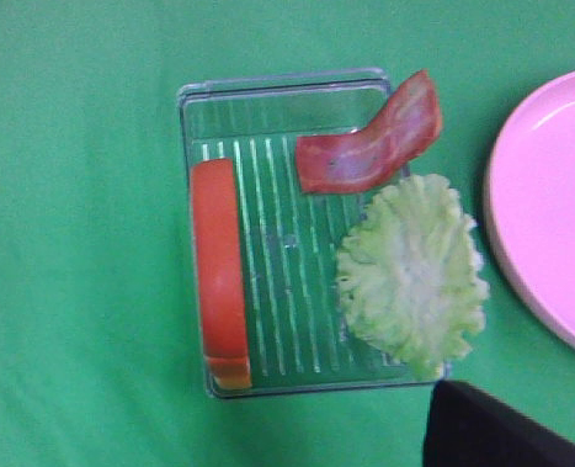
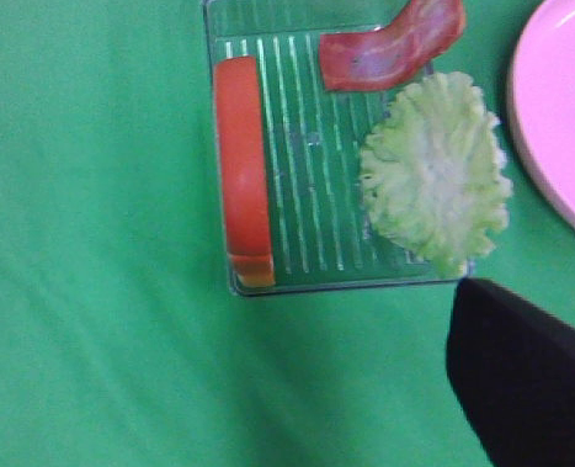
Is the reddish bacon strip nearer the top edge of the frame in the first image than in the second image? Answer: no
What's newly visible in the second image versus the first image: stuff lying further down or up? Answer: down
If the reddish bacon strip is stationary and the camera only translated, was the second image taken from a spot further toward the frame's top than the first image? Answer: no
